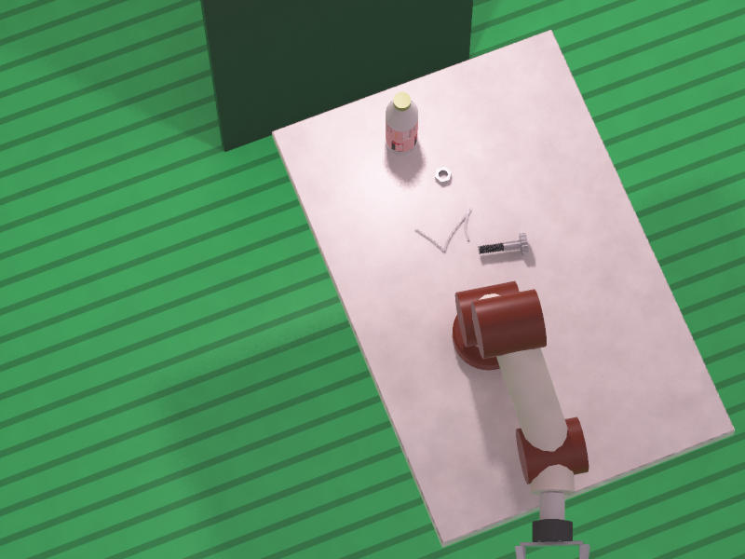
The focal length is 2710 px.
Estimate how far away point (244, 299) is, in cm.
560.9
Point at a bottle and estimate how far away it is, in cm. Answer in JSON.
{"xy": [401, 124], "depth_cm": 464.5}
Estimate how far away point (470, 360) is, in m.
4.607
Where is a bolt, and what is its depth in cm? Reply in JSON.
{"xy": [507, 246], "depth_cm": 468.1}
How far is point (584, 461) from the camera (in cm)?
443.0
